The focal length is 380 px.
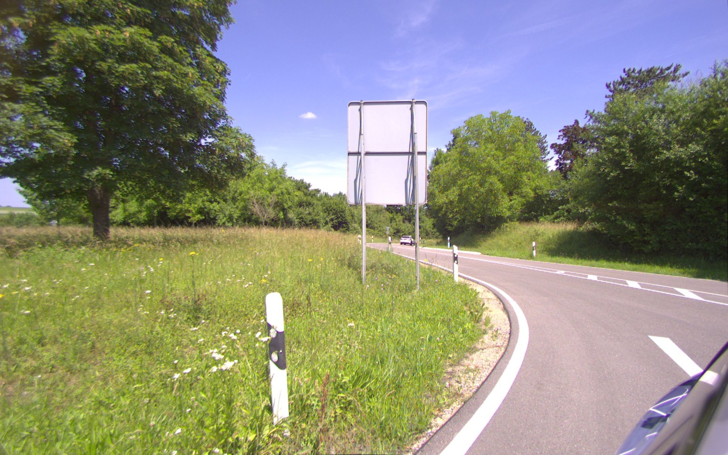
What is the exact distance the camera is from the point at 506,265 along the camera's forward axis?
50.2ft

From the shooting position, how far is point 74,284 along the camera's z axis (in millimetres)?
5864

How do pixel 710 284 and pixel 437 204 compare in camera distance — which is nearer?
pixel 710 284

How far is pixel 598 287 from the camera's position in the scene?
31.6 ft

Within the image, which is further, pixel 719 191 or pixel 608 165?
pixel 608 165

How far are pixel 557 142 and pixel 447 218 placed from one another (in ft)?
61.6

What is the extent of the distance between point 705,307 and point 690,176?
13.7 metres

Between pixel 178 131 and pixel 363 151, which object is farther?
pixel 178 131

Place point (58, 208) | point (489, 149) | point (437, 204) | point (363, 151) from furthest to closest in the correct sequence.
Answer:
point (437, 204) > point (58, 208) > point (489, 149) > point (363, 151)

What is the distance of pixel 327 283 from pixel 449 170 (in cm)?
3135

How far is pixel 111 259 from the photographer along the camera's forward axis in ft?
25.1

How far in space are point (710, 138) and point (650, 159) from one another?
114 inches

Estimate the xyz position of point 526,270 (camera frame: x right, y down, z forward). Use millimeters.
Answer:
(6133, 1656, 13831)

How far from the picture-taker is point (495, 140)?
35610 mm

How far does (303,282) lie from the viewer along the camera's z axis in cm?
757

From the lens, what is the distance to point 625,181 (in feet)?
64.0

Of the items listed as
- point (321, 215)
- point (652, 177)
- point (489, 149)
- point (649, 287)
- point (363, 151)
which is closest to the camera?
point (363, 151)

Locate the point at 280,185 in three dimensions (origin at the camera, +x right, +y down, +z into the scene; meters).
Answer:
(-8.94, -4.13, 42.98)

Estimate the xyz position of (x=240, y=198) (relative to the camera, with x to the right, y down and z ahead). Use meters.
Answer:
(-13.50, -2.67, 43.04)

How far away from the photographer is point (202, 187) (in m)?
17.5

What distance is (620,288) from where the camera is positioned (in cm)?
956

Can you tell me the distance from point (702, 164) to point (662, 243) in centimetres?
401

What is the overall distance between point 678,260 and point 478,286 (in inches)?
556
